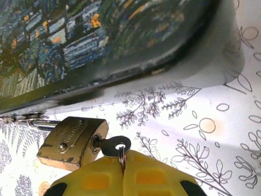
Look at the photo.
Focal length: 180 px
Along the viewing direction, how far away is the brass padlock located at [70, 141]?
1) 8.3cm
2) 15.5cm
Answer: 1
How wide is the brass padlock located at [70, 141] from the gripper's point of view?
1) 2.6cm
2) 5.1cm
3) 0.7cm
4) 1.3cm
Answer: 1
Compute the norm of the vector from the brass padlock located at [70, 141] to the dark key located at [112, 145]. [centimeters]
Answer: 2.0cm
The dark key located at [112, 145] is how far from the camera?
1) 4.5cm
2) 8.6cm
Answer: 2
